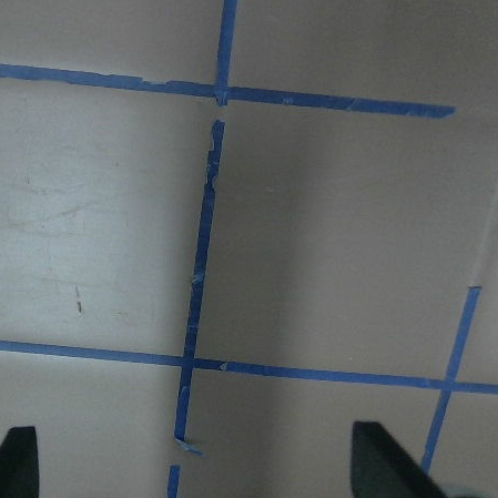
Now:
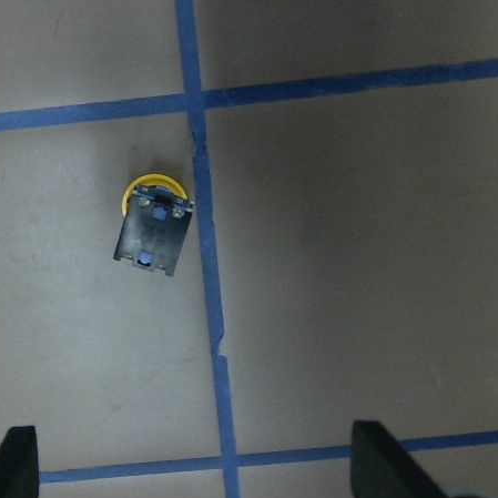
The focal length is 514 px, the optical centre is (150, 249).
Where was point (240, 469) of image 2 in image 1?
out of view
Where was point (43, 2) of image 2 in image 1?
out of view
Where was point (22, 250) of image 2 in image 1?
out of view
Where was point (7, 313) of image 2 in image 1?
out of view
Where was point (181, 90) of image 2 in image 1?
out of view
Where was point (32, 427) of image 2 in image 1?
on the gripper
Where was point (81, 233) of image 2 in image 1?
out of view
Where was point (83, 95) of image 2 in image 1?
out of view
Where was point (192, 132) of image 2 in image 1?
out of view
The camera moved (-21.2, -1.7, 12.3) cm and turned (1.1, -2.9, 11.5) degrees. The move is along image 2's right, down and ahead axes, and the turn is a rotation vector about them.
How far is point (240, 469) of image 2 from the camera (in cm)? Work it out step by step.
Match in image 1: out of view, so can't triangulate
Depth by eye: about 35.4 cm
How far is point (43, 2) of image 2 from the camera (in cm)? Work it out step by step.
Match in image 1: out of view, so can't triangulate
Depth by eye: about 28.0 cm
